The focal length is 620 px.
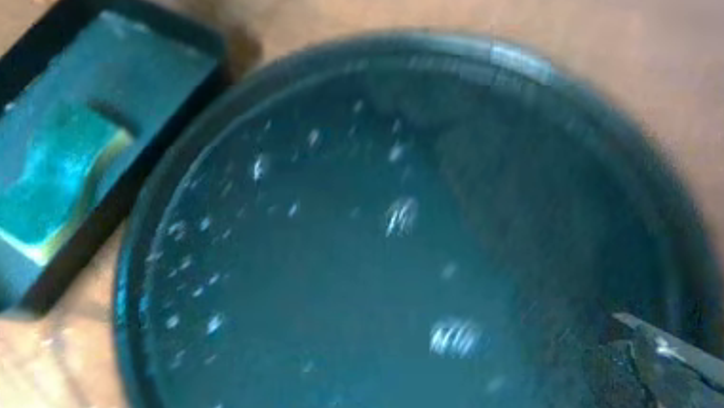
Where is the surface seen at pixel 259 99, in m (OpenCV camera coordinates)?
(-0.080, -0.080, 0.464)

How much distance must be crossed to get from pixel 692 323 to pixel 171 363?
304 millimetres

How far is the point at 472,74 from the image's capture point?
18.06 inches

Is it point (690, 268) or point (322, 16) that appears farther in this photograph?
point (322, 16)

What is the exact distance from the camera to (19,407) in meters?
0.393

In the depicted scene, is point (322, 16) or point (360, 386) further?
point (322, 16)

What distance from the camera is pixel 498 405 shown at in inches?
14.32

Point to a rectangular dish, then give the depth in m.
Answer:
(135, 59), 0.512 m

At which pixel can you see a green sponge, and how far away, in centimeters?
(59,173), 44.0 centimeters

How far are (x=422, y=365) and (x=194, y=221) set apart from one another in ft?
0.597

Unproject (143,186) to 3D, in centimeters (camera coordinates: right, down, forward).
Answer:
(-16.1, -1.2, 43.6)

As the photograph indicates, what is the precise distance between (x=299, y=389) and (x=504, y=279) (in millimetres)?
140

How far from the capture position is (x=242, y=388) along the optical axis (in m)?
0.381

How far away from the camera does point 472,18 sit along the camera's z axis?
49.6 centimetres

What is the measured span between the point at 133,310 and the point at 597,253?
29.5cm

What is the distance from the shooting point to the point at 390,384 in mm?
373

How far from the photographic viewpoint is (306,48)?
1.550ft

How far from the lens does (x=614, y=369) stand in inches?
3.90
